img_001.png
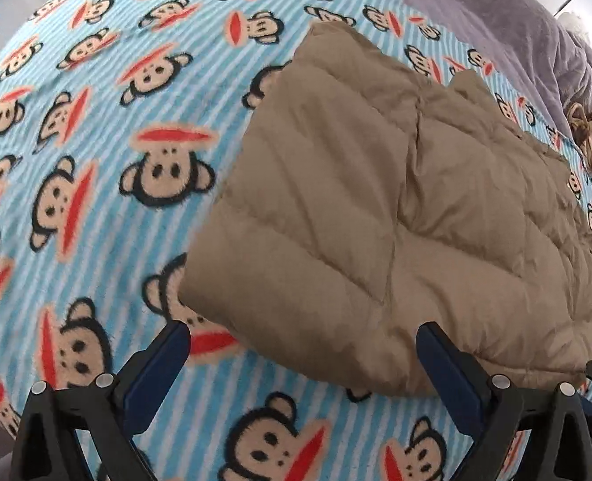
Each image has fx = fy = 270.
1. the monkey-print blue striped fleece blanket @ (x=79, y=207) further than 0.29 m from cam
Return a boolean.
False
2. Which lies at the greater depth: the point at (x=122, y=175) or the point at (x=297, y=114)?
The point at (x=122, y=175).
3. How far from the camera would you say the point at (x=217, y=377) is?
0.160 m.
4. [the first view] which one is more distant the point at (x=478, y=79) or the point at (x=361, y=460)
The point at (x=478, y=79).
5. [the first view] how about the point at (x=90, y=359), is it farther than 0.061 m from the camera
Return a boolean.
True
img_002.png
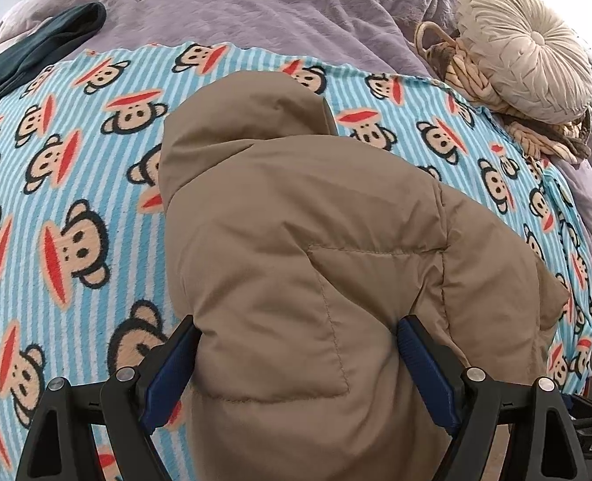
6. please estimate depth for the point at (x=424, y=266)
0.123 m.
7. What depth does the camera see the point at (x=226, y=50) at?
0.332 m.
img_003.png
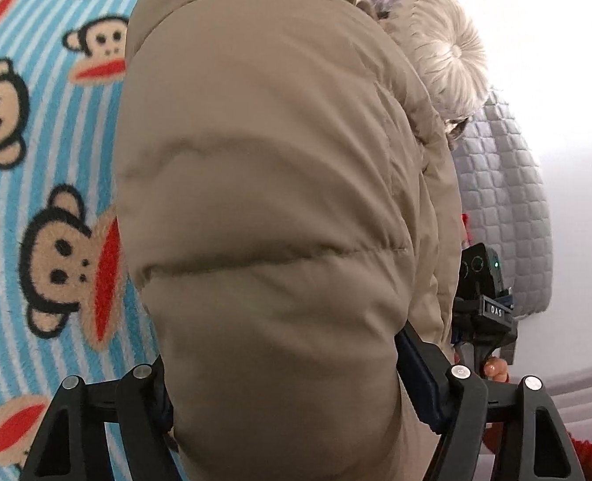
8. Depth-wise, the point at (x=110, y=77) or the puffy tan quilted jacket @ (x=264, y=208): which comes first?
The puffy tan quilted jacket @ (x=264, y=208).
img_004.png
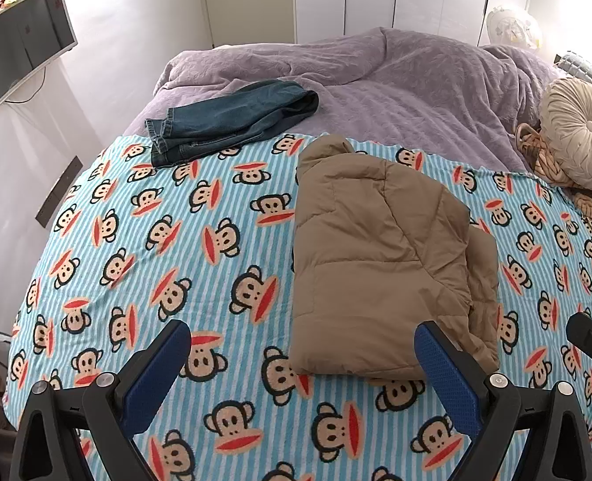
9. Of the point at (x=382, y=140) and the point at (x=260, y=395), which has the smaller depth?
The point at (x=260, y=395).
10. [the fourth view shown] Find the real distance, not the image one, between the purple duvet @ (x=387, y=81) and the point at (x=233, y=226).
0.778 m.
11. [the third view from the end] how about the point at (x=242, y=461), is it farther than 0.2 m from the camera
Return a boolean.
False
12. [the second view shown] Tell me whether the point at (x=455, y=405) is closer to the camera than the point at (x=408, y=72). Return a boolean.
True
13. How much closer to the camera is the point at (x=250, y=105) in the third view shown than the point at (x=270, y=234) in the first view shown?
0.060 m.
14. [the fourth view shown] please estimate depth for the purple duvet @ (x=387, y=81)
0.814 m.
